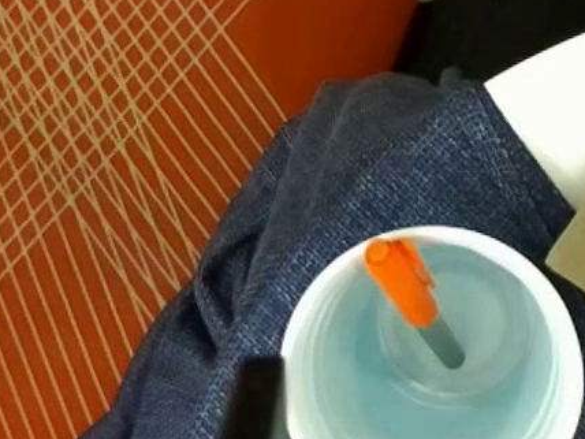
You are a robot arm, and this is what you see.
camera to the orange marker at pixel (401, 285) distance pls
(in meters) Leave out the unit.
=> 0.321
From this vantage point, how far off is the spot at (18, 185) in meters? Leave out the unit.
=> 0.745
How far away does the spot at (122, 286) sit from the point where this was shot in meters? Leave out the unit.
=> 0.733
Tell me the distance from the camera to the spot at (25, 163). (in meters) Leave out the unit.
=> 0.743
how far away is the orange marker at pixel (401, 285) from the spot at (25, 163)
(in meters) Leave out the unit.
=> 0.483
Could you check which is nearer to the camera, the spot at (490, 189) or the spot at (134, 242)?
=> spot at (490, 189)
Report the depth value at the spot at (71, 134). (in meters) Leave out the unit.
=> 0.735
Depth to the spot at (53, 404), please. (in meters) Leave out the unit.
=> 0.751
